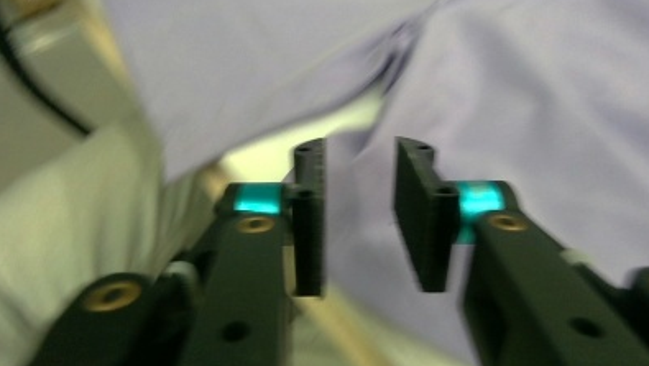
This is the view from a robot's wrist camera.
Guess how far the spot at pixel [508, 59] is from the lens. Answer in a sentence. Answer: I'd estimate 20.0 cm.
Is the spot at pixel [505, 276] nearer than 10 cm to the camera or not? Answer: Yes.
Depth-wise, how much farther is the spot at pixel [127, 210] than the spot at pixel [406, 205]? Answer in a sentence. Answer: The spot at pixel [127, 210] is farther by 26.7 cm.
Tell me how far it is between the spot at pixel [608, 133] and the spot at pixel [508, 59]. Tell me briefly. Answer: approx 6.5 cm
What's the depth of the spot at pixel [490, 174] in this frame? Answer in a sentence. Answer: It's 16.3 cm away.
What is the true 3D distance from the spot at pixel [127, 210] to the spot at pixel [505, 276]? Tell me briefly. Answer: Roughly 38.9 cm.
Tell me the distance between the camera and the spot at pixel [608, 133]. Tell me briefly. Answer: About 16.7 cm.
